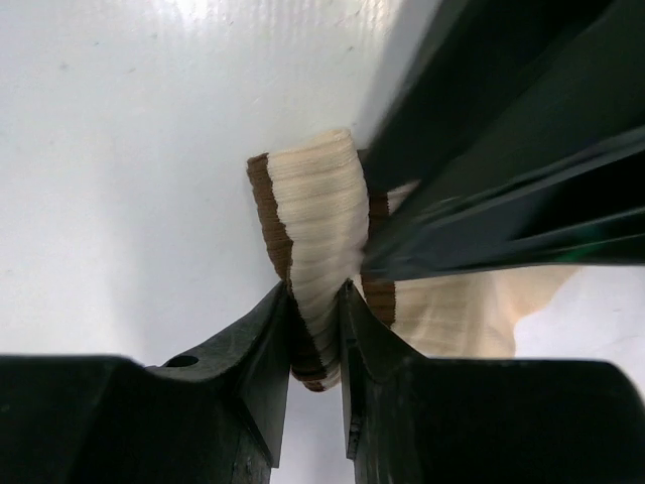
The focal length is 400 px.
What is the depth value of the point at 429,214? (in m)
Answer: 0.086 m.
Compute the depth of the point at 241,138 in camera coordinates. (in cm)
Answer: 14.0 cm.
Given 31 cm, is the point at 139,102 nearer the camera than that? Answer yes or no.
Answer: Yes.
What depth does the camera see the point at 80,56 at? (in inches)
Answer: 5.0 in.
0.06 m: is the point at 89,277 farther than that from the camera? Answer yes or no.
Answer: Yes.
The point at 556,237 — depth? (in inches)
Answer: 3.5 in.
